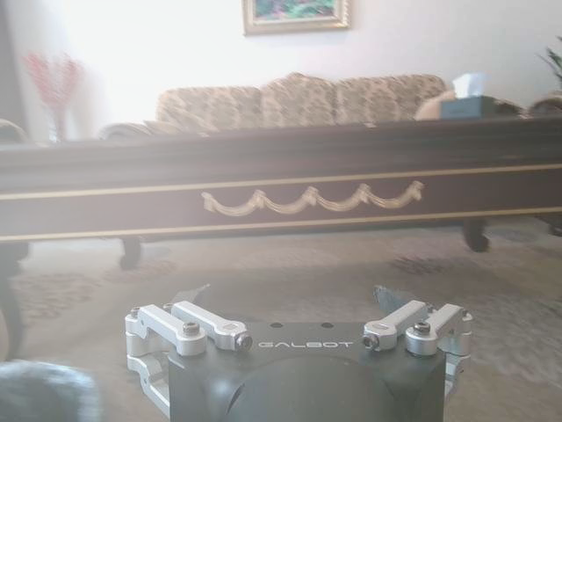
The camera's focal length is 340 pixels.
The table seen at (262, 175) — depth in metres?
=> 0.706 metres
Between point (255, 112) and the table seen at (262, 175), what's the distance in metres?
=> 1.803 metres
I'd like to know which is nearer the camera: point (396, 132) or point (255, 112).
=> Point (396, 132)
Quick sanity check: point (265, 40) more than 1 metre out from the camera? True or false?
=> True
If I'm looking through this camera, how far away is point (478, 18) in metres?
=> 2.505 metres
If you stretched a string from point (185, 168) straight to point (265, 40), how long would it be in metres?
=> 2.237 metres
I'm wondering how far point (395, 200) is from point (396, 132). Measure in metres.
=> 0.140 metres
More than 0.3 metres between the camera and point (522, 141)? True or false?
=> True
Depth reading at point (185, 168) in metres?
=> 0.703 metres
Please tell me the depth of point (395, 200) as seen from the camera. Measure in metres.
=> 0.715 metres
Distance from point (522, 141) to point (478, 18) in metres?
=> 2.447 metres
